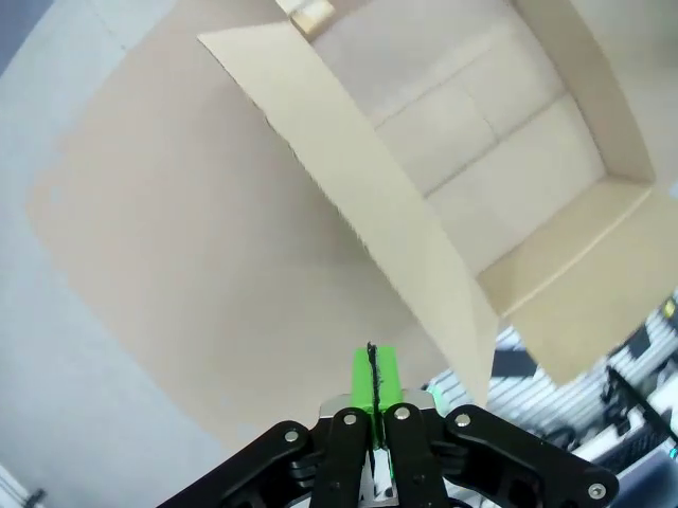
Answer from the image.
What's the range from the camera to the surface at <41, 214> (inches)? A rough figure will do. around 18 inches
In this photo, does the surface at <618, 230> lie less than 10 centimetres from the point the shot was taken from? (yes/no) no
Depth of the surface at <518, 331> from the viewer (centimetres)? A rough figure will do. around 34 centimetres
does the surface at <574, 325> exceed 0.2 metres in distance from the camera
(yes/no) yes
